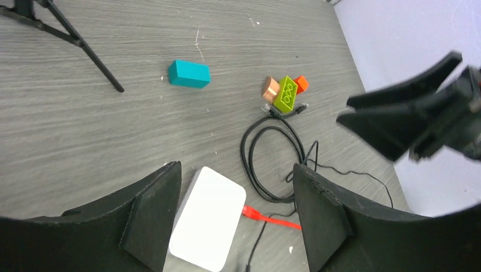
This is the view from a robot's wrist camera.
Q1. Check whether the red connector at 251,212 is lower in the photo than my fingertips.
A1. yes

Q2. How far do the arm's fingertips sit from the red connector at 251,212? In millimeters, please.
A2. 194 mm

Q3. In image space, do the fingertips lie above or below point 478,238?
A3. above

